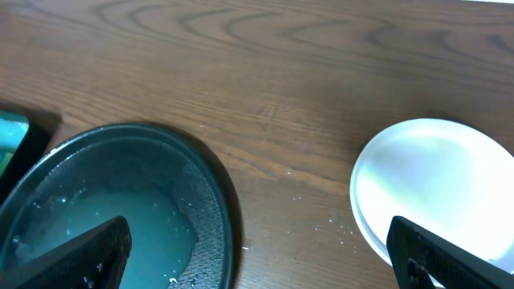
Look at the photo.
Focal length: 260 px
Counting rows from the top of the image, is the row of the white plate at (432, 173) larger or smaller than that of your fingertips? smaller
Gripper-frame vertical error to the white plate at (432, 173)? 94 millimetres down
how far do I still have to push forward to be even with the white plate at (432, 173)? 203 millimetres
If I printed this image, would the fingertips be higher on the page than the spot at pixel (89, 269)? yes
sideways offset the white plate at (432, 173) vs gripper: 217 millimetres to the right
